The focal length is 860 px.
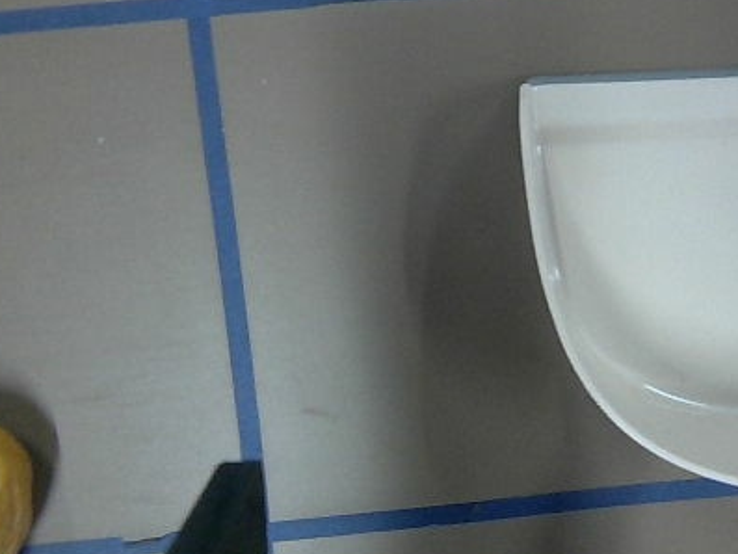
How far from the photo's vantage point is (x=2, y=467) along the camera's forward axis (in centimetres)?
37.2

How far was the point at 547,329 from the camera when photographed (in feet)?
1.256

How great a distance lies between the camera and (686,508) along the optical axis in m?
0.387

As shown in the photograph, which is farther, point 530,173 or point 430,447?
point 430,447

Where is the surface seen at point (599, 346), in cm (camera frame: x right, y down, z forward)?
(10.3, 3.1, 37.7)

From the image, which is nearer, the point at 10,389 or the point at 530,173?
the point at 530,173

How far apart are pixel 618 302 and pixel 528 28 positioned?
0.128 m

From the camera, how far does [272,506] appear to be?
399 millimetres

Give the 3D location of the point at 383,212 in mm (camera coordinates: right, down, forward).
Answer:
(7, -28, 382)

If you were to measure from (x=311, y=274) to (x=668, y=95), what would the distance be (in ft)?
0.580

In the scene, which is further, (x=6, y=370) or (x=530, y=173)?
(x=6, y=370)

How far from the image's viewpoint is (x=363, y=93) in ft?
1.235

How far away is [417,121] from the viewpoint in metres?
0.377

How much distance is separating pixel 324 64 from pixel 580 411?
0.193 meters

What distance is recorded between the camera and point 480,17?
14.62 inches

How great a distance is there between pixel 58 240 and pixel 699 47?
0.296 meters

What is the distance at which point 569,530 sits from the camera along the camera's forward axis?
1.285ft

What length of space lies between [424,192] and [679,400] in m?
0.150

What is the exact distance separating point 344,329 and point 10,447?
0.484 feet

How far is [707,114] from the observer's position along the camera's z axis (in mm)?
368

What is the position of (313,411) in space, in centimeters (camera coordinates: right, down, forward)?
(-2.5, 6.1, 39.3)
